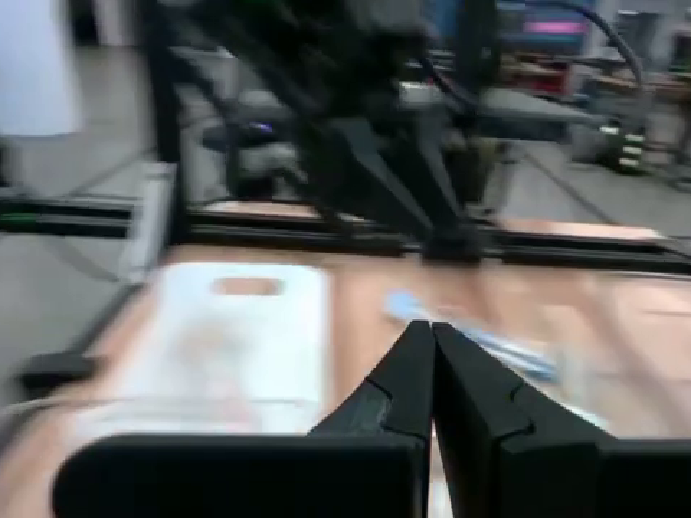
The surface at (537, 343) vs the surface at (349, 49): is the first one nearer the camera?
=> nope
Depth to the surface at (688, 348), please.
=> 47.1cm
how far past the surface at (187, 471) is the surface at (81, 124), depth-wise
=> 422.2cm
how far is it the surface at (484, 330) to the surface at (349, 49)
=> 32.2cm
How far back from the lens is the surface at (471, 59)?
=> 51.5cm
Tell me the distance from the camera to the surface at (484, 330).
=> 48.1cm
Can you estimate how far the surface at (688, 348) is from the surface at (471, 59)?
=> 39.9cm
